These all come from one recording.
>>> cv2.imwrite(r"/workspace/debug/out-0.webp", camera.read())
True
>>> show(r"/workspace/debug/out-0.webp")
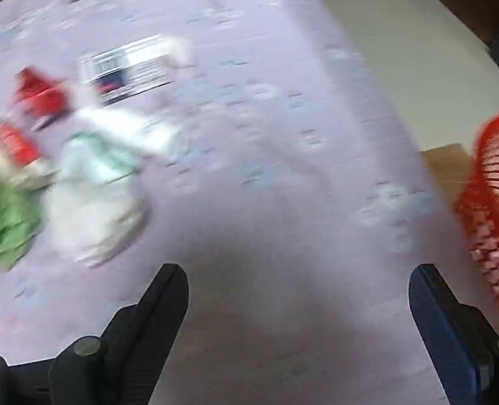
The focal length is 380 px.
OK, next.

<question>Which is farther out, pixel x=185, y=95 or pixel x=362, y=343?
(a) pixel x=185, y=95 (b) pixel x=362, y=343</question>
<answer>a</answer>
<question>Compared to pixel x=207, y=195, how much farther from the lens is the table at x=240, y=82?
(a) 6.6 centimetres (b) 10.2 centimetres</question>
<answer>a</answer>
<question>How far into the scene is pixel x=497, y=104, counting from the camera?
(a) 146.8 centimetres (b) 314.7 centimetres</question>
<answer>a</answer>
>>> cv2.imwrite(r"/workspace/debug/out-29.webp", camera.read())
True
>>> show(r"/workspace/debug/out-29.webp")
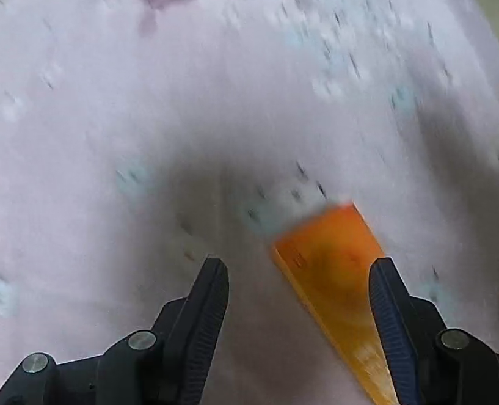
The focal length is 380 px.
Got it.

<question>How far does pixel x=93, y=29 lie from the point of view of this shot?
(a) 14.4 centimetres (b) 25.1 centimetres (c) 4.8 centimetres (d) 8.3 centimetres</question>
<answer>b</answer>
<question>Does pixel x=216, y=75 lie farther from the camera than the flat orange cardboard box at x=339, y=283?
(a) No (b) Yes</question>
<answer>b</answer>
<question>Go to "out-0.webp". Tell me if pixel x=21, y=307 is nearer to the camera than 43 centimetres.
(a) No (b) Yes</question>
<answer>b</answer>
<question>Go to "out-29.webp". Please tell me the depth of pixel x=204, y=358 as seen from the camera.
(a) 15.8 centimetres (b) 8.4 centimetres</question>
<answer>b</answer>
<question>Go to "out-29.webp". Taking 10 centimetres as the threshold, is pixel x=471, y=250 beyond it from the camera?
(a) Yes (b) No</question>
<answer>a</answer>
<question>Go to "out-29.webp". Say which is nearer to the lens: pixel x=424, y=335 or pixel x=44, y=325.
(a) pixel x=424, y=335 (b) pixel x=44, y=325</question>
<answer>a</answer>
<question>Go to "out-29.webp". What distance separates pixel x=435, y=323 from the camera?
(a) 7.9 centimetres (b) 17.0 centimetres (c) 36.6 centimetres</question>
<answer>a</answer>
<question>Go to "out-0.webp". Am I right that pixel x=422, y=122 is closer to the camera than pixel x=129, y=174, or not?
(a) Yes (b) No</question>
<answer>b</answer>
